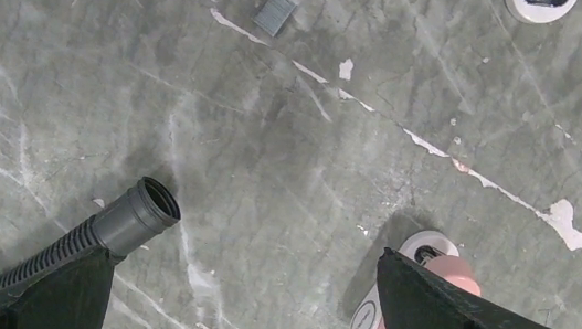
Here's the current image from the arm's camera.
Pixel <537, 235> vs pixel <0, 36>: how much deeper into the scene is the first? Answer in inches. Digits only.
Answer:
1.4
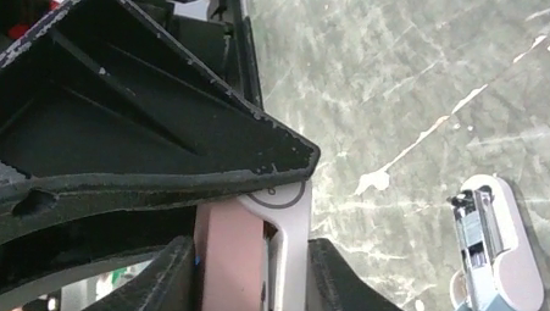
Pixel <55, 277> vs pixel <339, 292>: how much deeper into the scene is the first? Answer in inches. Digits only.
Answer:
1.9
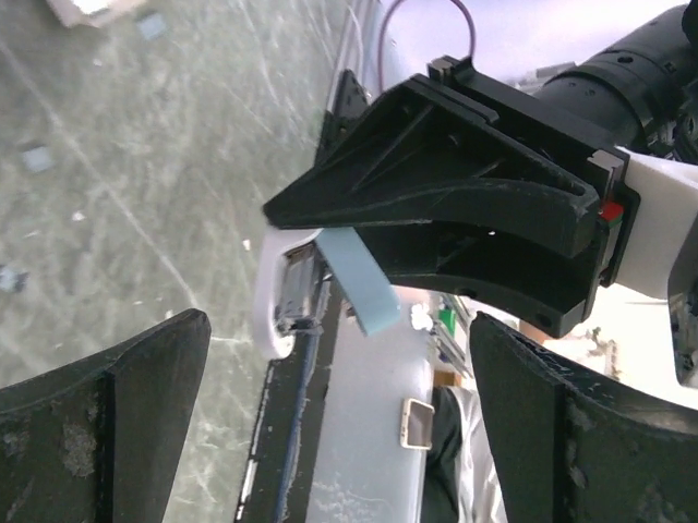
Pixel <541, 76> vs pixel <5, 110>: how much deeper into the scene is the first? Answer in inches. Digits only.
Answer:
20.5
